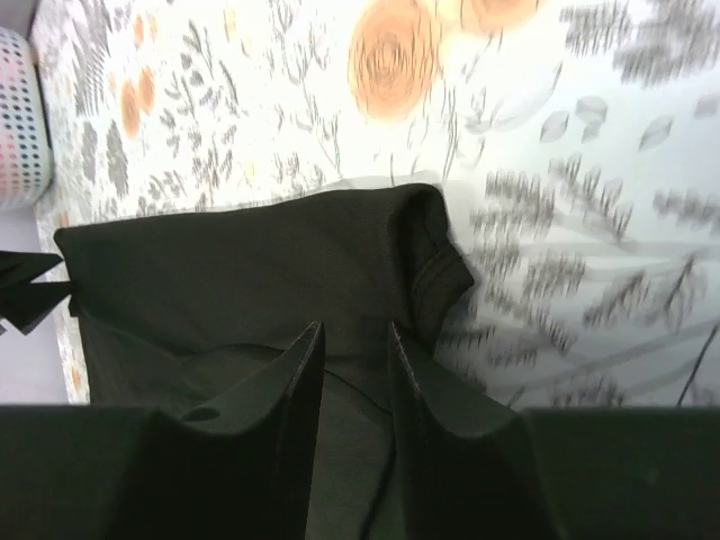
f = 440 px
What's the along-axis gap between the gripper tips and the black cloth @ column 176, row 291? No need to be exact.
10 cm.

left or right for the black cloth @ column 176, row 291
Left.

